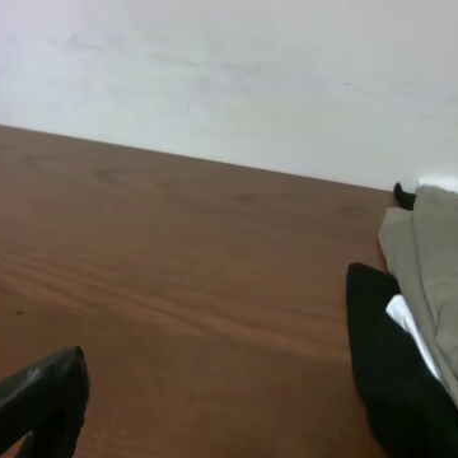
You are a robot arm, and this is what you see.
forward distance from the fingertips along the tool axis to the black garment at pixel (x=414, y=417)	13 cm
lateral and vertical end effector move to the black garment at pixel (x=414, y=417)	8 cm to the right, 16 cm down
